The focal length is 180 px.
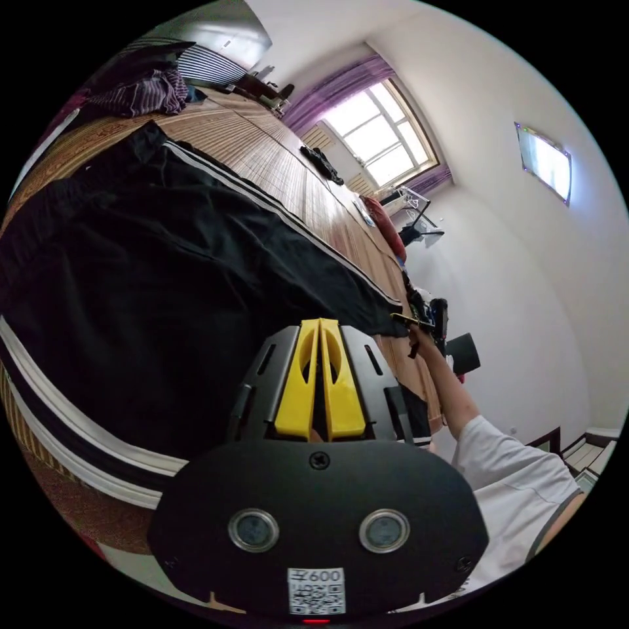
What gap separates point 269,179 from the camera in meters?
0.618

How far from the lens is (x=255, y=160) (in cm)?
58.9

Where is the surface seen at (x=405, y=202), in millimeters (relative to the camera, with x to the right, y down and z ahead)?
(2598, -3449, 4359)

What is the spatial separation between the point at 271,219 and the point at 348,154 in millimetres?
6309

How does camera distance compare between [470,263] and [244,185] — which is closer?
[244,185]

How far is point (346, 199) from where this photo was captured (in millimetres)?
1678

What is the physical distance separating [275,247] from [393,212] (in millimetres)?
5737

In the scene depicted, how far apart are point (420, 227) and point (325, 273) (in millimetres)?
5055

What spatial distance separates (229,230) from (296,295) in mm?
211

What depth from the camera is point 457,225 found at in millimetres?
4234

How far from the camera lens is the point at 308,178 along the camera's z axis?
1.002m

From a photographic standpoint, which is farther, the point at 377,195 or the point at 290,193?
the point at 377,195

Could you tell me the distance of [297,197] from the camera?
2.458 ft

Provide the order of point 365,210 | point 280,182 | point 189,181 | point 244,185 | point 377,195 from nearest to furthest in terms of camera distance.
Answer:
point 189,181
point 244,185
point 280,182
point 365,210
point 377,195

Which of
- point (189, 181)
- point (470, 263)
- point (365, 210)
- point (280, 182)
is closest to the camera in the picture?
point (189, 181)

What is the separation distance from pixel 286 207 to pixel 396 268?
1.660 m

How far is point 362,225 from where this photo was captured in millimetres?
1593

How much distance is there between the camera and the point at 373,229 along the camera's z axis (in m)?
1.959

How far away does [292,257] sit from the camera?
504 millimetres

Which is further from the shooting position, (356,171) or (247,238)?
(356,171)

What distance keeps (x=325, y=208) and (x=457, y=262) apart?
509.0 cm

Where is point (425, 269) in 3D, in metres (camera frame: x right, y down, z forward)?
(3.190, -1.507, 4.747)

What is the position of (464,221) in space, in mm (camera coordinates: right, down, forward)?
(4547, -3071, 4100)
